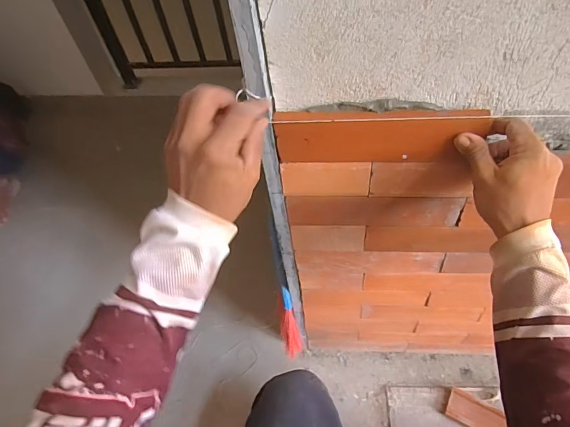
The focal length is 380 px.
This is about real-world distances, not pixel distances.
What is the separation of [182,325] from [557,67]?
1.432 ft

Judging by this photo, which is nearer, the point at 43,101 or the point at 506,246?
the point at 506,246

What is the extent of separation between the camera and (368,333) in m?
0.821

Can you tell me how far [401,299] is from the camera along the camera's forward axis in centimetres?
68.9

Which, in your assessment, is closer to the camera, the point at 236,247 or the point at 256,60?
the point at 256,60

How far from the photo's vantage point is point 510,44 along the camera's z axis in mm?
341

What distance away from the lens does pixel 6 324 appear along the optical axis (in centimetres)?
139.2

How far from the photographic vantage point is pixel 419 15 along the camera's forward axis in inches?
13.01

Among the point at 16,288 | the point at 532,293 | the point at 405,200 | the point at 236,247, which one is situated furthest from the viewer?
the point at 16,288

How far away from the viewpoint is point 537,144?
341mm

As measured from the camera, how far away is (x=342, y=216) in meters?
0.526

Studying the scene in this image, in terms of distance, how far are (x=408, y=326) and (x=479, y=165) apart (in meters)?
0.516

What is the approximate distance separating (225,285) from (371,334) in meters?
0.456

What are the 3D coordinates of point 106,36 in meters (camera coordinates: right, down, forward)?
(-0.655, -0.656, 1.463)

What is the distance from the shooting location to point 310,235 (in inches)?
22.39

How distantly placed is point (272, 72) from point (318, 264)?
33.1cm

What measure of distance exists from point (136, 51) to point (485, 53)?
1.451m

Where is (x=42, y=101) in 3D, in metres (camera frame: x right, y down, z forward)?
(-0.858, -0.400, 1.424)

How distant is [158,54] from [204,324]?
1079 mm

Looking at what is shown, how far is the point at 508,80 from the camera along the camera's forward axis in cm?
36.8

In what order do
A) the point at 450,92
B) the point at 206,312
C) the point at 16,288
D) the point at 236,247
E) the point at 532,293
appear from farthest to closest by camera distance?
the point at 16,288
the point at 236,247
the point at 206,312
the point at 450,92
the point at 532,293

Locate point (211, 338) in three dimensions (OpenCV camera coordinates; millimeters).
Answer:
(-175, 301, 932)

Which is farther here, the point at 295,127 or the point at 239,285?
the point at 239,285
